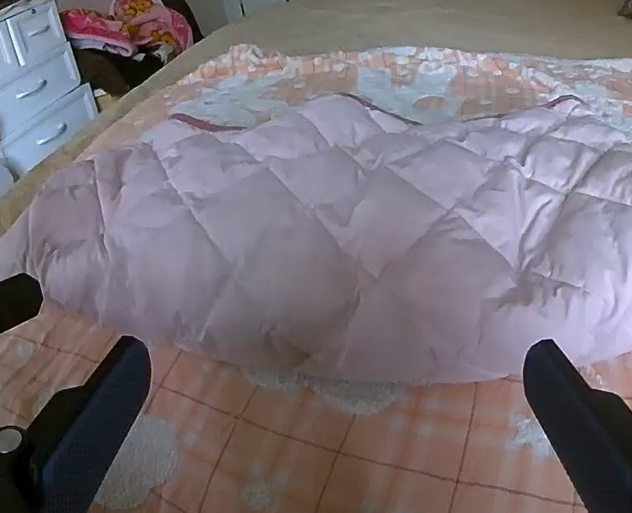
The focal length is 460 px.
**Tell me the distance from the viewpoint to pixel (198, 3). Report lengths in meters. No need to be exact.**
2.80 m

**I need to know: is pixel (441, 360) over 0.2 m from the camera?**
yes

**Tell me the distance from the camera to pixel (545, 337). Report lengths in meters. No need to be exact.**
0.23 m

**Along the viewing direction, how far away is pixel (573, 1), in meters? No need to be exact.**
1.19 m

**Check whether pixel (148, 466) lies at a greater depth than pixel (336, 187).**
no

**Depth reading at pixel (595, 250), in meters? No need to be exact.**
0.23 m

